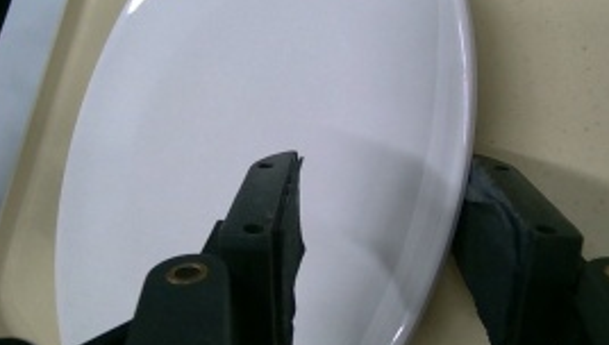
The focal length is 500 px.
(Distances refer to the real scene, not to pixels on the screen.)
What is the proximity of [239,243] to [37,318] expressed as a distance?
248 mm

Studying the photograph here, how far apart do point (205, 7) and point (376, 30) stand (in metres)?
0.099

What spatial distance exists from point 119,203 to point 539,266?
0.615 feet

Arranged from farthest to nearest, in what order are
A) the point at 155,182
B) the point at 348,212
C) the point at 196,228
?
the point at 155,182 > the point at 196,228 > the point at 348,212

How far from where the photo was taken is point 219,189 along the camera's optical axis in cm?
17.8

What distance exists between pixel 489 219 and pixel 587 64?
0.046 metres

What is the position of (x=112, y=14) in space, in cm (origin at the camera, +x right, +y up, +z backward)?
(-10.9, 9.0, -28.9)

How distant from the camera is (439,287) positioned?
9.8cm

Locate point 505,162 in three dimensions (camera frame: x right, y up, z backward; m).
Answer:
(0.041, 0.002, -0.098)

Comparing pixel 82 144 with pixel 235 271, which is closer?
pixel 235 271

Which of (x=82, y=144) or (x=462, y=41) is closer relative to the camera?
(x=462, y=41)

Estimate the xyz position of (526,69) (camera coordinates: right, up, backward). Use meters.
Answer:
(0.051, 0.024, -0.110)

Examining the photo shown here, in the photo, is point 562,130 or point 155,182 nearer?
point 562,130

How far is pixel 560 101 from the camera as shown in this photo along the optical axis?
0.337ft

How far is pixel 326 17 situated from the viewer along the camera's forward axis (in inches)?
6.14

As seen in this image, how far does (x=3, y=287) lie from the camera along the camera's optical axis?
0.315 meters

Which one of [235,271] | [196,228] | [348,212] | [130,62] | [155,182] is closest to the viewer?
[235,271]

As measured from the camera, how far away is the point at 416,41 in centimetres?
11.6

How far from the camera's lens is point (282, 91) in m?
0.165

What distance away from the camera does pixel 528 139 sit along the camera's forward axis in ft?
0.348

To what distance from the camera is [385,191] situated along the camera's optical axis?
0.115 meters

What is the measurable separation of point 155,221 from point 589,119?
157 millimetres
